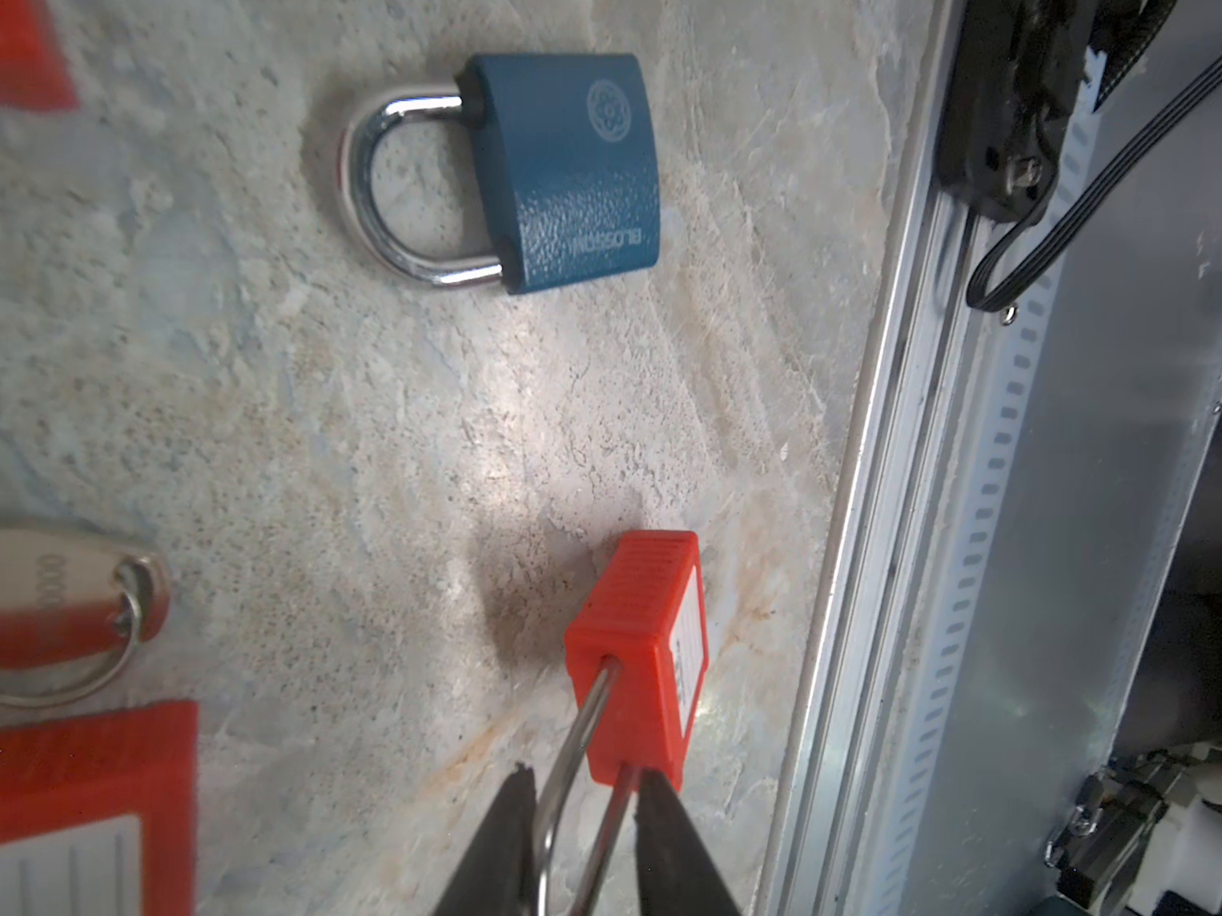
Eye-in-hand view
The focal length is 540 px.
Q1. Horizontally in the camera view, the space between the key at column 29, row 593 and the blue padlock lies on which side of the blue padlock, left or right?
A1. left

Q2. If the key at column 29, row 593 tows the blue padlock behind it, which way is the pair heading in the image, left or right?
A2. left

